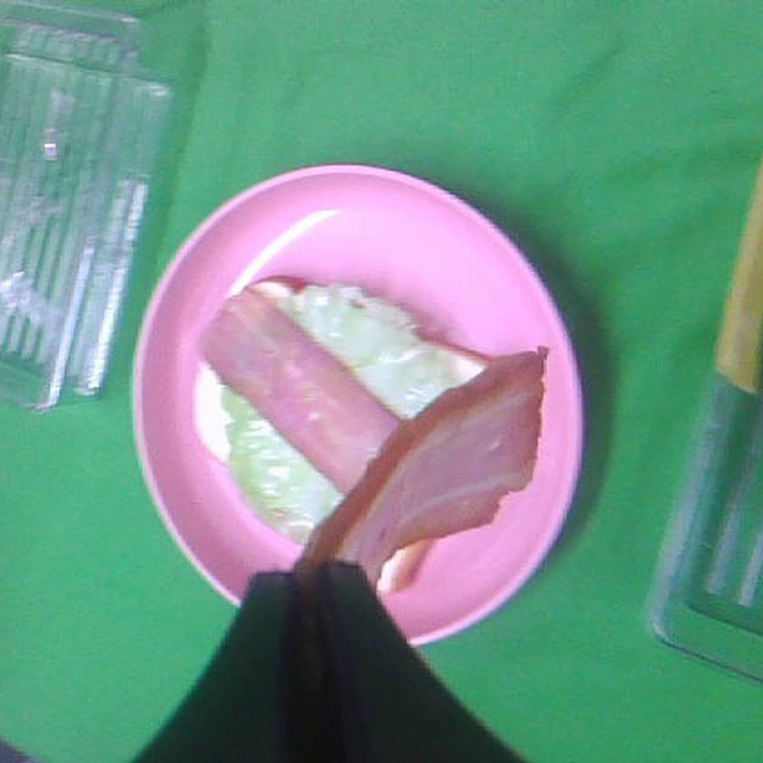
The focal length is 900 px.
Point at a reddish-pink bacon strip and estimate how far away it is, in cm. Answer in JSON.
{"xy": [260, 351], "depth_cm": 40.3}
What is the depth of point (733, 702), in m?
0.344
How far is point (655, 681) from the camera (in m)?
0.356
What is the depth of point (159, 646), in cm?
46.4
